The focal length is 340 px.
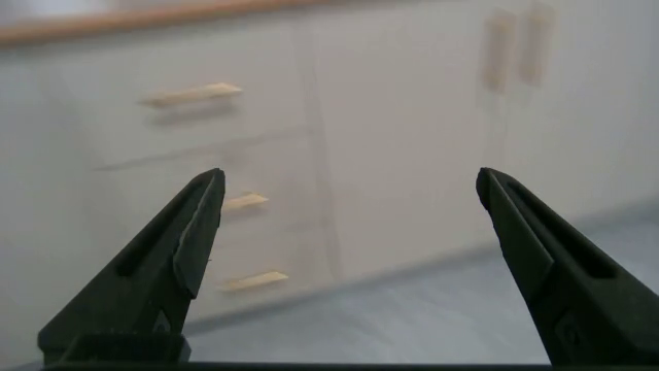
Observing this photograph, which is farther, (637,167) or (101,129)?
(637,167)

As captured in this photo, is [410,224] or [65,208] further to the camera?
[410,224]

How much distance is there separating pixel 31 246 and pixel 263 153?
47.1cm

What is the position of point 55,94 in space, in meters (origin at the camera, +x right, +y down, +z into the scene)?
(-0.415, -0.137, 0.505)

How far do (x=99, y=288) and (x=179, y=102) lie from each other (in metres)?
0.55

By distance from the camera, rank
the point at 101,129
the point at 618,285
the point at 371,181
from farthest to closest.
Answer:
the point at 371,181 → the point at 101,129 → the point at 618,285

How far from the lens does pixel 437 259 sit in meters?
0.98

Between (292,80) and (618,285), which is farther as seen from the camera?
(292,80)

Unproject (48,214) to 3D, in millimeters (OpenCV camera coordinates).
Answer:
(-507, 55, 603)

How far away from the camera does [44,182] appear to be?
57.0 centimetres

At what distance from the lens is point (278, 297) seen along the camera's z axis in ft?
2.94

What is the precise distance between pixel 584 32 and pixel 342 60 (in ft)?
1.69

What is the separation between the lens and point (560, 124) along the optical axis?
80.1 cm

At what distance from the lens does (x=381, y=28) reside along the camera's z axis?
58.5 centimetres

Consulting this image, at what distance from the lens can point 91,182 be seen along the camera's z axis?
0.59m

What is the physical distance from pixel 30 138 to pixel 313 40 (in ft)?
1.57

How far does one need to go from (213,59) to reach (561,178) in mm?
916

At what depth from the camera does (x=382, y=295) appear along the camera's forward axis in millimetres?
953

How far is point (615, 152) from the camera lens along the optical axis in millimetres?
905

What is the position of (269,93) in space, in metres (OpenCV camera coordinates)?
(-0.105, -0.161, 0.592)

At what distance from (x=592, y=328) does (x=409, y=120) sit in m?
0.66

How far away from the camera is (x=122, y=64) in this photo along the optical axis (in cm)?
50.9

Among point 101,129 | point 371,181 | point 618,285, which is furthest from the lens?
point 371,181
